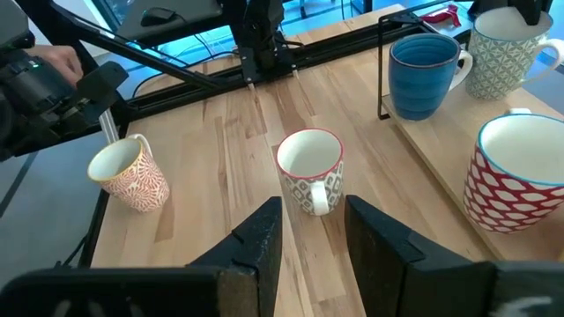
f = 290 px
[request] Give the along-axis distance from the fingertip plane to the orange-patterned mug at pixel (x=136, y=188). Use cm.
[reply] About 29.2 cm
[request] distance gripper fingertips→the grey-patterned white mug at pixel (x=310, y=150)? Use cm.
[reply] About 28.8 cm
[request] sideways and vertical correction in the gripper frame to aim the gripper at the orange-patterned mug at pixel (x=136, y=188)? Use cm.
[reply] 24.0 cm to the left / 13.8 cm down
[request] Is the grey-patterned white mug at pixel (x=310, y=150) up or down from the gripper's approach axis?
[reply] Down
